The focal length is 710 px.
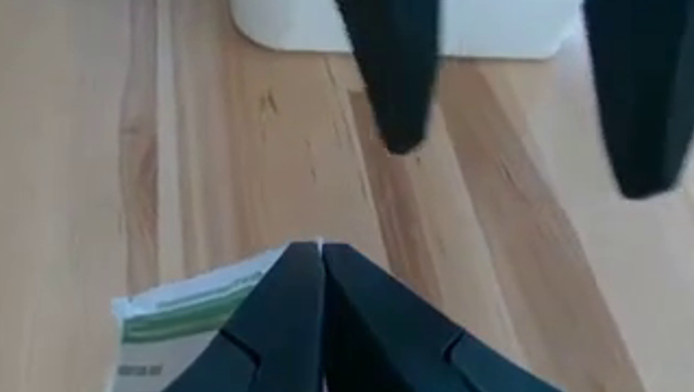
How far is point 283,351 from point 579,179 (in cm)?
28.8

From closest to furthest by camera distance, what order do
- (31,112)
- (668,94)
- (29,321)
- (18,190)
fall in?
1. (668,94)
2. (29,321)
3. (18,190)
4. (31,112)

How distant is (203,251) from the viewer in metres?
0.259

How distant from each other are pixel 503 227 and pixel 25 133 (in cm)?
20.0

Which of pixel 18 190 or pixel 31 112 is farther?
pixel 31 112

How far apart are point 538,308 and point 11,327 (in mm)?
193

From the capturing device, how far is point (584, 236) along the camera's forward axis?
31.5cm

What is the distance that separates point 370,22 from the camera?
0.397 ft

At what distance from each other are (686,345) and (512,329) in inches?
2.84

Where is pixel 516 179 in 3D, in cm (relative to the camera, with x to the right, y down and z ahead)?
(7.4, -0.8, 32.6)

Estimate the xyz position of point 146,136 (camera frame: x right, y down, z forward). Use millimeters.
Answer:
(-83, -25, 283)

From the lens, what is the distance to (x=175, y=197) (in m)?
0.270

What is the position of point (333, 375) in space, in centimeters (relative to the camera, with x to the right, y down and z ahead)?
(-0.2, 2.2, 9.1)

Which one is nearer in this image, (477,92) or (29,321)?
(29,321)

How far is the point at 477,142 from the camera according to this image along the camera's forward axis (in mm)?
333

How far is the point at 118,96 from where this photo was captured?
11.46 inches

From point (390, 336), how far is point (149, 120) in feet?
0.771

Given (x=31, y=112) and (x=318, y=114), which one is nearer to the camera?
(x=31, y=112)

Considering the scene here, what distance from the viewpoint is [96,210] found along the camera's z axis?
0.256m

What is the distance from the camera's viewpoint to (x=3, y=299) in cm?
22.6

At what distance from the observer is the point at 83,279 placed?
0.783 feet

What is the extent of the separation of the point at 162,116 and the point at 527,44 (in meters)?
0.191

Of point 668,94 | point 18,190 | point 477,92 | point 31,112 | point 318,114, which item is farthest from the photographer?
point 477,92
